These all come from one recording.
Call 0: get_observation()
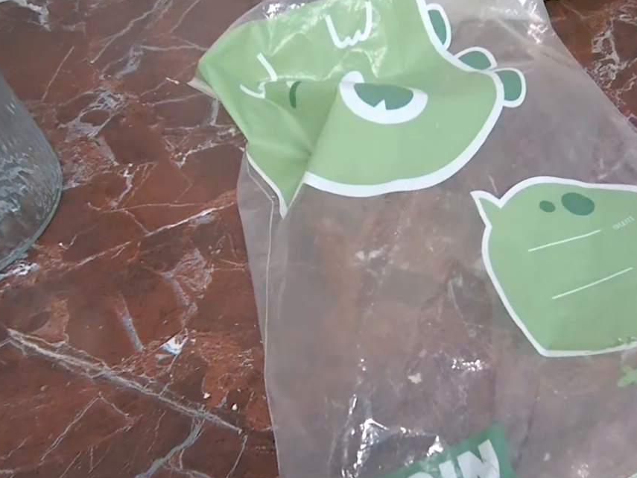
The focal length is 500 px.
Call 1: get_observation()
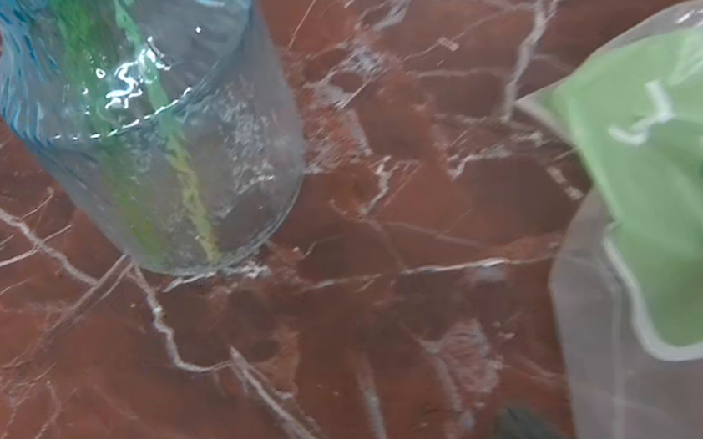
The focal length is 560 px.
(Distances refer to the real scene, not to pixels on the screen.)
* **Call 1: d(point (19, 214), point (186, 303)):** 13.4 cm
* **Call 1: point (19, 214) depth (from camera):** 31.6 cm
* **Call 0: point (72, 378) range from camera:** 25.4 cm
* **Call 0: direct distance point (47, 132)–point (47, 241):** 9.3 cm
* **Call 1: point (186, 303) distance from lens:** 27.8 cm
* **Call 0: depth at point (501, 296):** 24.6 cm
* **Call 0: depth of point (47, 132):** 36.2 cm
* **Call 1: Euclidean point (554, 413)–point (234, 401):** 12.2 cm
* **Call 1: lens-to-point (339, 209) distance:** 29.1 cm
